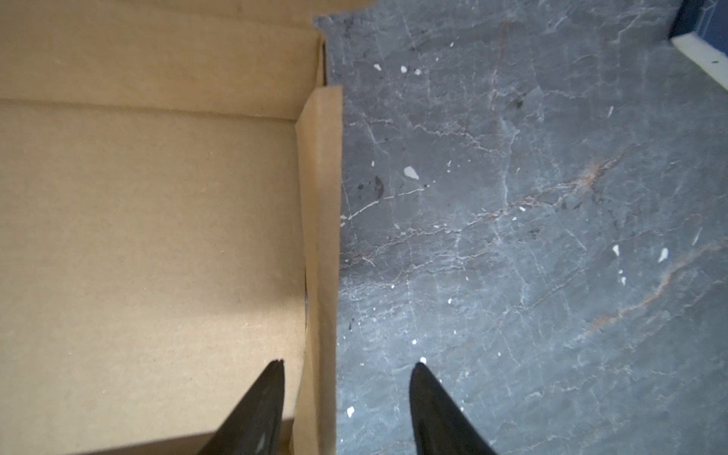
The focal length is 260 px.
What's the camera's distance to pixel column 371, row 103?
[A] 1.2 centimetres
[B] 2.6 centimetres
[C] 5.7 centimetres
[D] 12.4 centimetres
D
What is the true 3D distance from pixel column 636, row 24 to pixel column 371, row 103?
[A] 16.8 centimetres
[B] 24.8 centimetres
[C] 36.8 centimetres
[D] 11.3 centimetres
A
Verify: pixel column 637, row 231 has smaller depth from the camera than pixel column 618, row 436.
[A] Yes
[B] No
A
Find how much deeper pixel column 208, row 395 is than pixel column 109, row 89 in this image.
[A] 2.6 centimetres
[B] 1.4 centimetres
A
